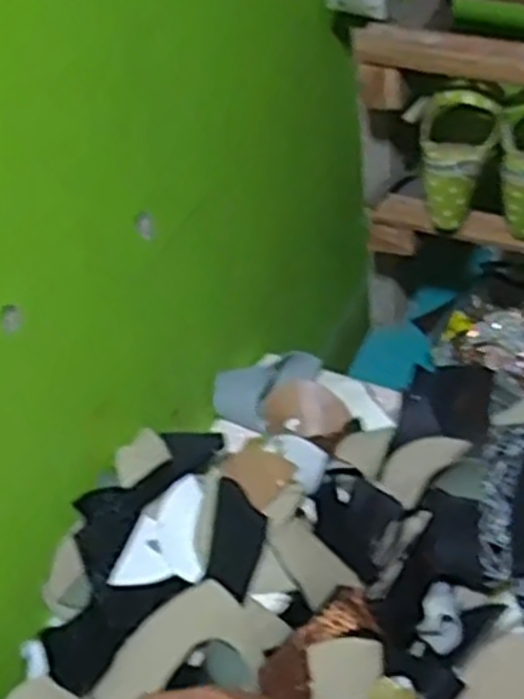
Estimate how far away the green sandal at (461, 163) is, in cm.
89.0
